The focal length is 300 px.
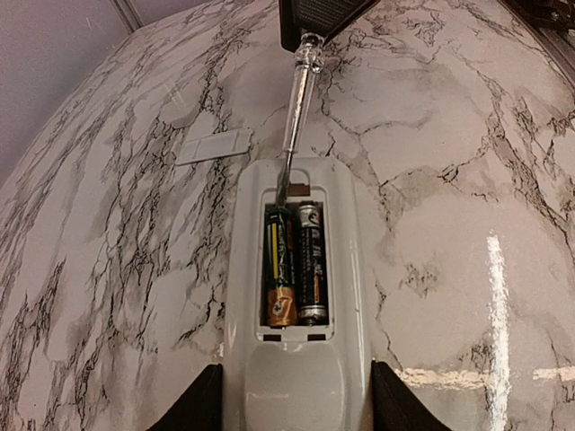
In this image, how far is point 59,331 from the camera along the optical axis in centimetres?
15.1

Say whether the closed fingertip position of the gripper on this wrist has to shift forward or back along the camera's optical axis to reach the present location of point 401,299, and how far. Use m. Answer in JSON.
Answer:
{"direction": "forward", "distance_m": 0.024}

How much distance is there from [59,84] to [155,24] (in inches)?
9.33

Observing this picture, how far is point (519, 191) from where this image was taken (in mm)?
125

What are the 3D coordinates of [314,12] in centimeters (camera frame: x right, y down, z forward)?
(0.8, -8.1, 9.8)

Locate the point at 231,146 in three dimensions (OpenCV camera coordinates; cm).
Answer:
(-4.0, -4.9, 19.2)

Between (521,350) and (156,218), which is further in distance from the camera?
(156,218)

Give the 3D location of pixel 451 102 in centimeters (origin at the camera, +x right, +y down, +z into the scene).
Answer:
(10.2, -7.7, 16.8)

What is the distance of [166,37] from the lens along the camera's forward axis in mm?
410

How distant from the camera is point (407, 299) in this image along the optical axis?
0.116m

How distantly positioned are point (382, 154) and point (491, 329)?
0.104 m

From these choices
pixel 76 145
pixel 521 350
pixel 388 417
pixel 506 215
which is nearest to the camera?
pixel 388 417

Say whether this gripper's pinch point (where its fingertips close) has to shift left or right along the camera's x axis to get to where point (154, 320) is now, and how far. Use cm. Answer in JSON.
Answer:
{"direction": "left", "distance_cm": 7.3}

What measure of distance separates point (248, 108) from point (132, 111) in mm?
153

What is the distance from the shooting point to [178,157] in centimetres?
20.3

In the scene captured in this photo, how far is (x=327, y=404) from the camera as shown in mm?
76

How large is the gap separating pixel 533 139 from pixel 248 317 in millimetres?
182

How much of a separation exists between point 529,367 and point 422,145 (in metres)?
0.125

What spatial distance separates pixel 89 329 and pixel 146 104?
22.8 centimetres

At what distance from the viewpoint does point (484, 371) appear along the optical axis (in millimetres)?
91

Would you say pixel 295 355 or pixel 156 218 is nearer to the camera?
pixel 295 355

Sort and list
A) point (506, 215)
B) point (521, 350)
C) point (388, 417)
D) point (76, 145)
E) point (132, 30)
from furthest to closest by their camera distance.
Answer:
1. point (132, 30)
2. point (76, 145)
3. point (506, 215)
4. point (521, 350)
5. point (388, 417)

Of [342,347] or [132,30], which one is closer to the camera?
[342,347]

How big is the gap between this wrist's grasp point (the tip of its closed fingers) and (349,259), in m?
0.045

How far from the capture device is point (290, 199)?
111 mm

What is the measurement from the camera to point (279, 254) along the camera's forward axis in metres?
0.101

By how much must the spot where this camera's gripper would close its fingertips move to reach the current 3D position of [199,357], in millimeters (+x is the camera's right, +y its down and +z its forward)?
(-44, 8, 31)
